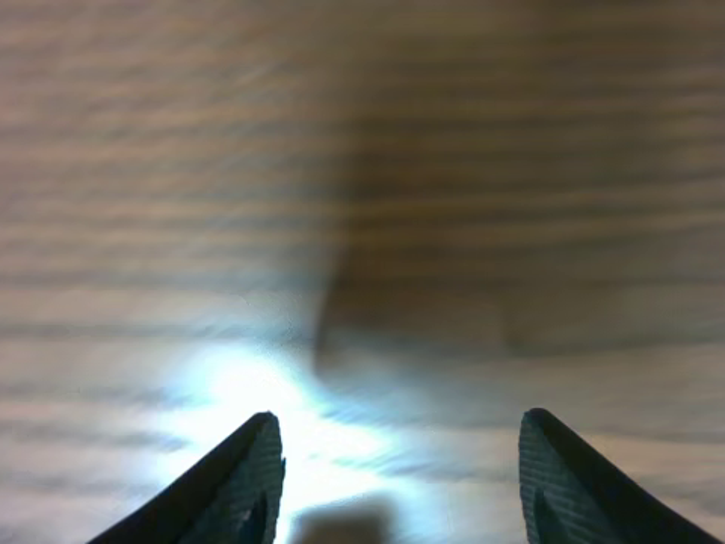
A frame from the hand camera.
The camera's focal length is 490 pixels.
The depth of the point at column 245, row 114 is 11 centimetres.
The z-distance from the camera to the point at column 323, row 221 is 11 centimetres.
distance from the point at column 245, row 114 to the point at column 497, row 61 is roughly 6 centimetres
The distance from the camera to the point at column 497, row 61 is 10 centimetres.
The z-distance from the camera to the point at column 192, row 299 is 12 centimetres.
